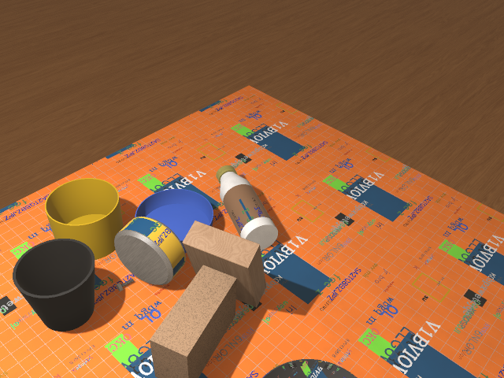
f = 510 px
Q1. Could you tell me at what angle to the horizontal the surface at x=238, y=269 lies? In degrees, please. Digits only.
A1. 73

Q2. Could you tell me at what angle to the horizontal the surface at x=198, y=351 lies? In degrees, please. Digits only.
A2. 90

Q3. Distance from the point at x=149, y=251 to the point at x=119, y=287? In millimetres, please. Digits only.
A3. 71

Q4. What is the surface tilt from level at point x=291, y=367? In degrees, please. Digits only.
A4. 48

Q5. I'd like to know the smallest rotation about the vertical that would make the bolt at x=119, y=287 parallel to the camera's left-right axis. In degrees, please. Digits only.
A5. 39

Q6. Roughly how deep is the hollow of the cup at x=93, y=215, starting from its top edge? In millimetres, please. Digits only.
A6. 63

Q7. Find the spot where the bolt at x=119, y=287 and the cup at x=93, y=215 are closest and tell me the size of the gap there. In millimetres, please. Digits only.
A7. 55

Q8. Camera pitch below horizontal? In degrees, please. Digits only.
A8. 41

